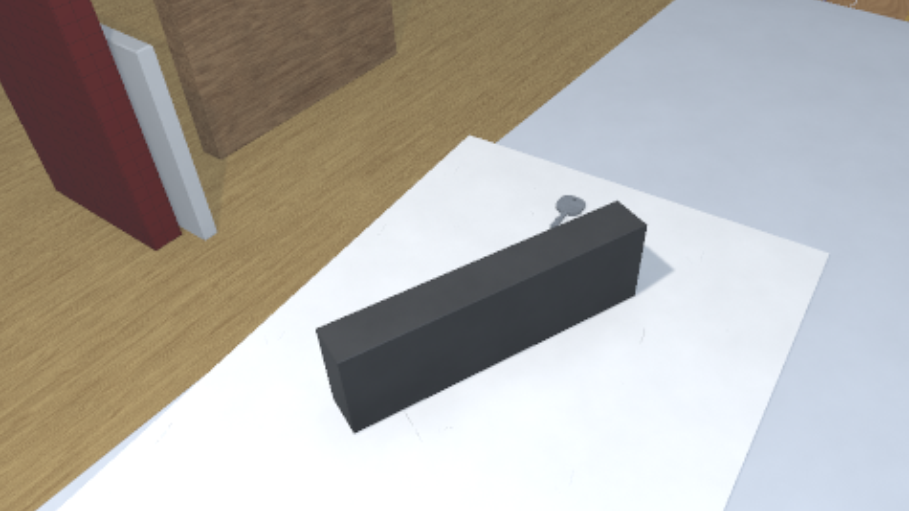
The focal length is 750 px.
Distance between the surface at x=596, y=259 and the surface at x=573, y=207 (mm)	154 millimeters
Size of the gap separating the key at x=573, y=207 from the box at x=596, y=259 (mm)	72 millimeters
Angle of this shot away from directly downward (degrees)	48 deg
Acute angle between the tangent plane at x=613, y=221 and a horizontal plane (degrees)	0 deg
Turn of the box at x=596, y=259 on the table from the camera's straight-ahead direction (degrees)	62 deg
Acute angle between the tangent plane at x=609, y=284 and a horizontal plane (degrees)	90 deg
